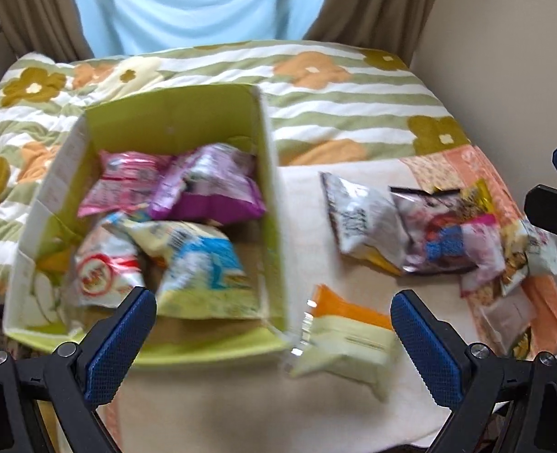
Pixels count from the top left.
[request] distance from camera to the green box at (273, 205)?
[reply] Roughly 9.3 inches
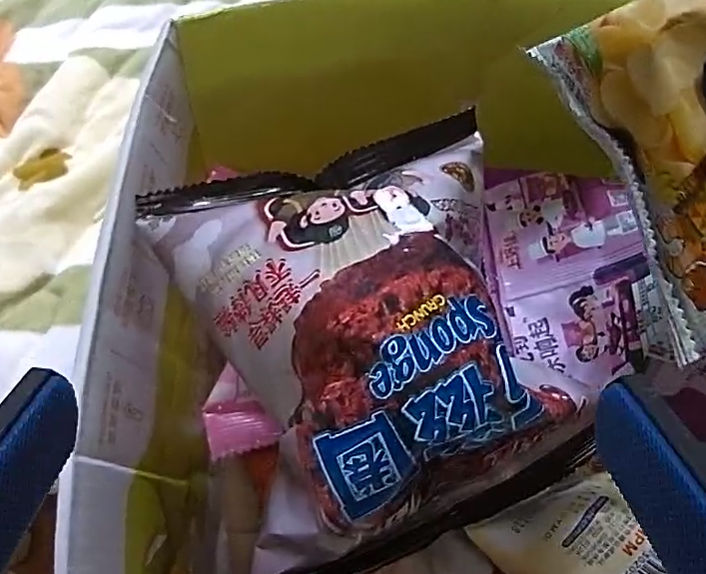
[request] distance from camera to the point at (624, 513)?
[reply] Roughly 6.8 inches
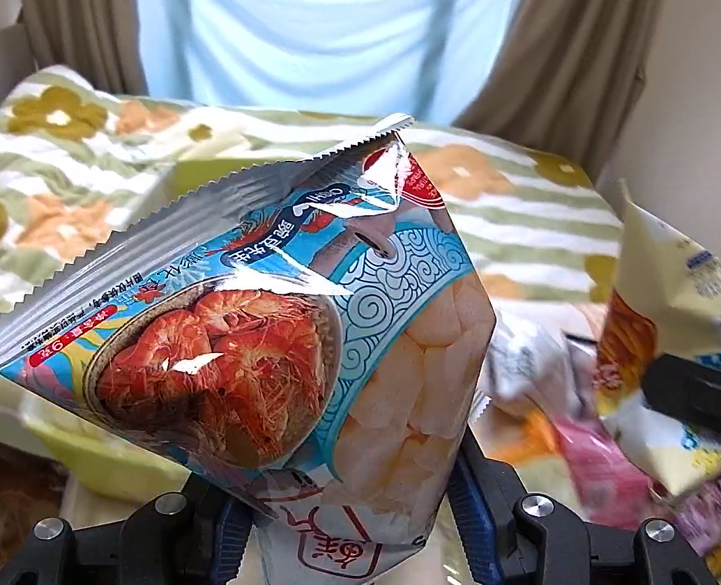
[request] distance from camera to the bag at (279, 335)?
[reply] Roughly 2.5 inches
